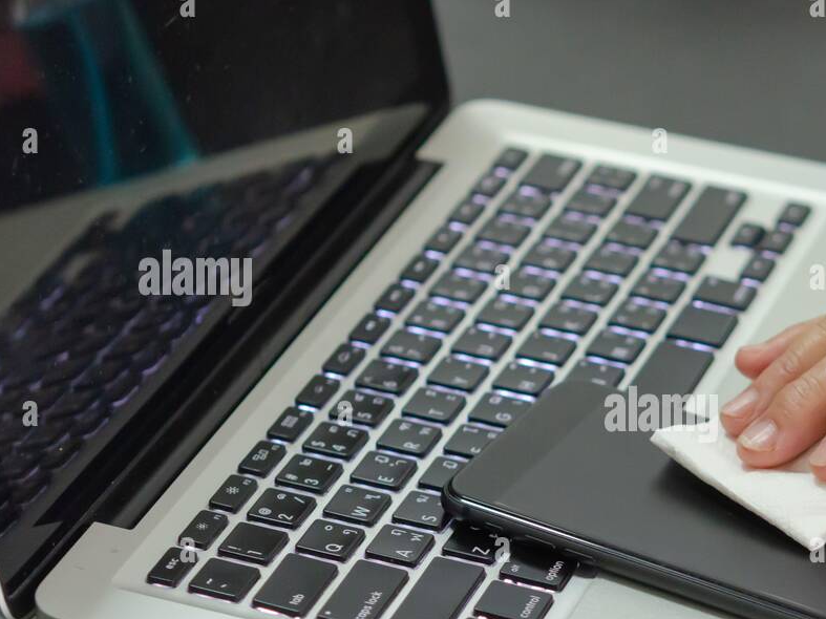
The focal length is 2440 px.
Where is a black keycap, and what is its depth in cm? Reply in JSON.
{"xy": [433, 602], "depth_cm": 68.3}
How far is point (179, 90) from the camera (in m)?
0.745
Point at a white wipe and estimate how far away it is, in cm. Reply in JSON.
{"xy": [775, 485], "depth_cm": 69.3}
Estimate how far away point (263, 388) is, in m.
0.762
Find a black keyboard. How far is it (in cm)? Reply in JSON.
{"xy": [464, 388], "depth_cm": 76.1}
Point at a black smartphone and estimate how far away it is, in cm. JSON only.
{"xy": [742, 557], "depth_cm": 67.9}
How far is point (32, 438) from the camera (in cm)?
69.0
